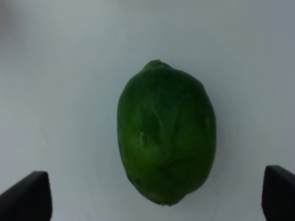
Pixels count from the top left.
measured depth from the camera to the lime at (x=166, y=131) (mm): 145
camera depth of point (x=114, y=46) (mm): 212
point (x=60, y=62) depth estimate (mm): 210
